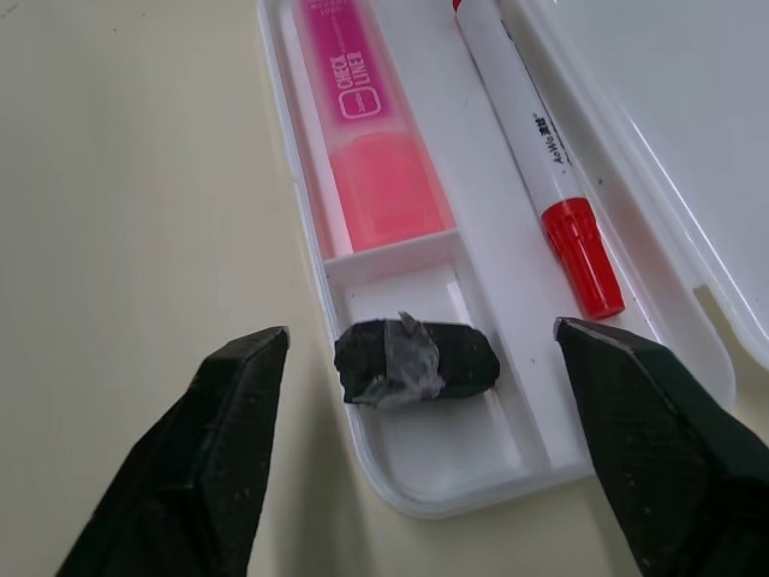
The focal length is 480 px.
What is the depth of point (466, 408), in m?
0.116
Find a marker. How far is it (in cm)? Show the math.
Position in the image: (565, 210)
Edges: (518, 164), (563, 144)
Apparent size = sqrt((563 - 518)^2 + (164 - 144)^2) = 49 px
Actual size: about 1.3 cm
Depth = focal length * actual size / apparent size = 480 * 1.3 / 49 = 12.7 cm
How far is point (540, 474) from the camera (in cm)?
10.7
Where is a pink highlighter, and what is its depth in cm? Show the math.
Position in the image: (386, 179)
Edges: (321, 127), (407, 105)
Apparent size = sqrt((407 - 321)^2 + (127 - 105)^2) = 89 px
Actual size: about 2.6 cm
Depth = focal length * actual size / apparent size = 480 * 2.6 / 89 = 14.0 cm
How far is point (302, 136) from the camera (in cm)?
14.9
